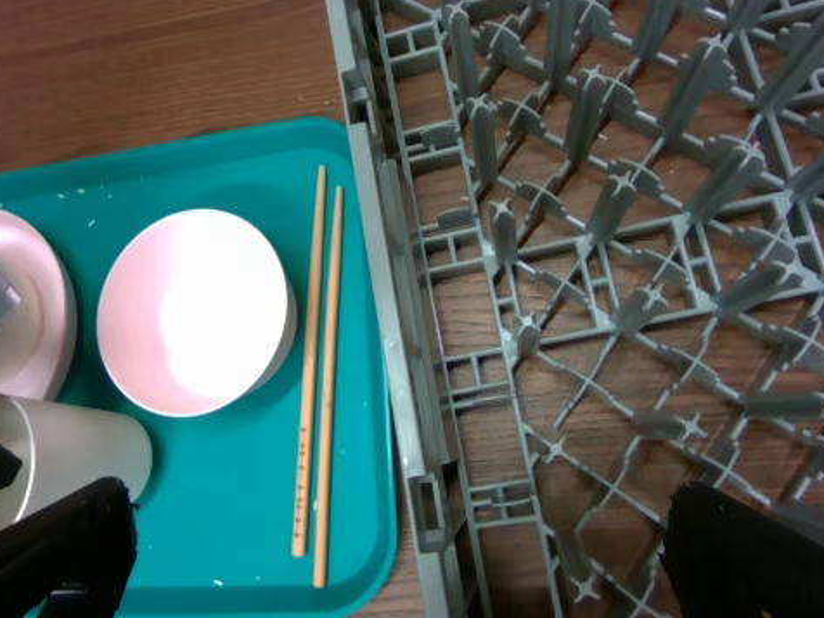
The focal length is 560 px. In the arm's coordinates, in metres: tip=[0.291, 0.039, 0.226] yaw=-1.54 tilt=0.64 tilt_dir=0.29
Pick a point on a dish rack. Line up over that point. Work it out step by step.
Dish rack: at (682, 253)
Spot straight below the gripper: (475, 440)
Gap right in the image ≈ 0.113 m
Gap up in the image ≈ 0.101 m
Image right, in the arm's axes = (cos(yaw), sin(yaw)) = (cos(-1.54), sin(-1.54)) = (0.031, -1.000)
Image up, in the arm's axes = (-sin(yaw), cos(yaw)) = (1.000, 0.031)
Move = gap right × image right + gap up × image up = 0.113 × (0.031, -1.000) + 0.101 × (1.000, 0.031) = (0.105, -0.110) m
Goal = tip + move = (0.291, 0.039) + (0.105, -0.110) = (0.396, -0.071) m
Length of the move = √(0.105² + (-0.110)²) = 0.152 m
Lined up before moving (within 0.02 m)? 0.152 ≥ 0.02, so no
